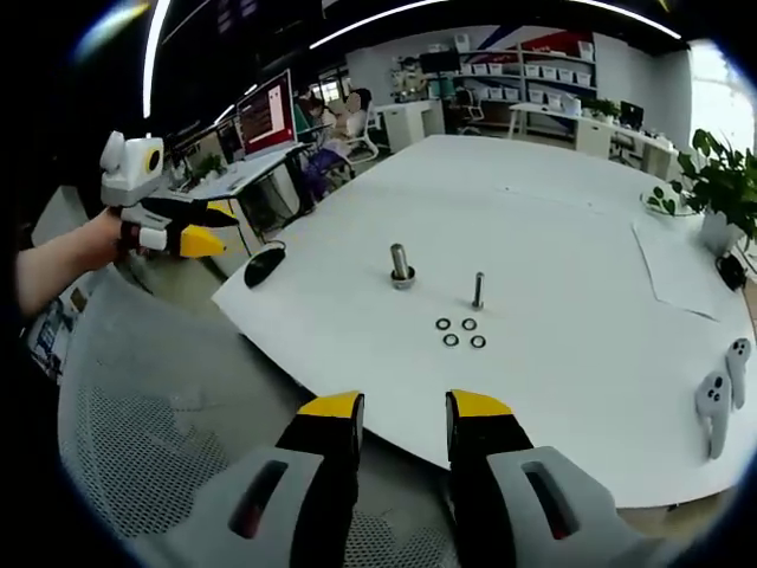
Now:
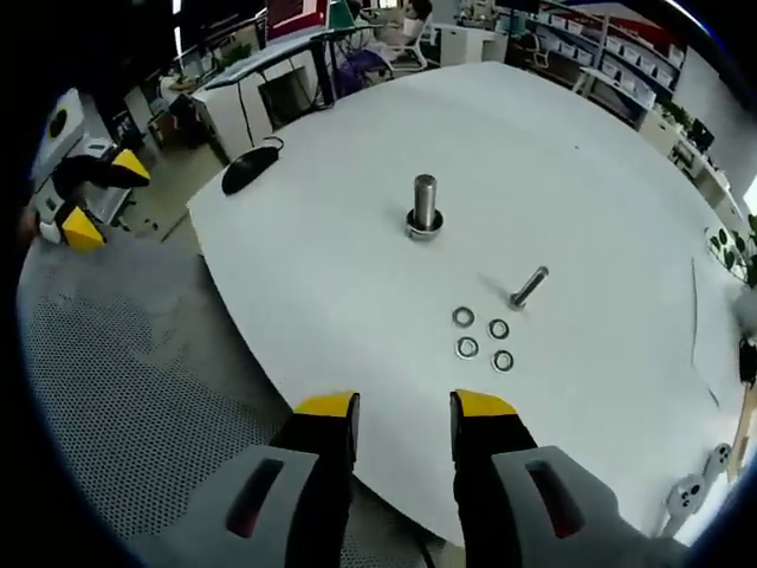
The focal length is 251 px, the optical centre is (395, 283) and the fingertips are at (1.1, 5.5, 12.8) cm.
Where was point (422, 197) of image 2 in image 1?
[397, 259]
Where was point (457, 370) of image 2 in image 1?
[446, 356]
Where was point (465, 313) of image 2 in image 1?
[444, 321]
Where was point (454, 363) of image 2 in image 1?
[443, 352]
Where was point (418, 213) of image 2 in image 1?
[398, 271]
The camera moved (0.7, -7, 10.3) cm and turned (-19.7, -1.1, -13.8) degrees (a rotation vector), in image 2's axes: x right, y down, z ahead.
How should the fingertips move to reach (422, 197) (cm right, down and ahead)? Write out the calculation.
Match in image 1: (397, 259)
Lens distortion: too large to triangulate
Estimated depth ~ 20.2 cm
Right of the camera ~ 2.3 cm
Down from the camera ~ -7.3 cm
Offset = (right, down, depth) - fingertips = (2.3, -7.3, 20.2) - (1.1, 5.5, 12.8) = (1.2, -12.8, 7.4) cm
Between the fingers? no
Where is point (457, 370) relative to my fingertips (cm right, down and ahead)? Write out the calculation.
Match in image 1: (446, 356)
Lens distortion: small
With the camera's turn undone = (446, 356) rotated by (19.7, 1.1, 13.8) degrees = (441, 279)
Shift in y = 279 - 370 = -91 px
Pixels from centre = 279 - 283 = -4 px
Depth = (focal length * move down - pixels from centre * move ahead) / shift = (251 * (-7) - (-4) * 10.3) / (-91) = (-1757 - (-41.2)) / (-91) = -1715.8 / (-91) = 18.9 cm
Right of the camera ~ 4.9 cm
Down from the camera ~ 7.0 cm
Offset = (right, down, depth) - fingertips = (4.9, 7.0, 18.9) - (1.1, 5.5, 12.8) = (3.8, 1.5, 6.1) cm
Between the fingers? no
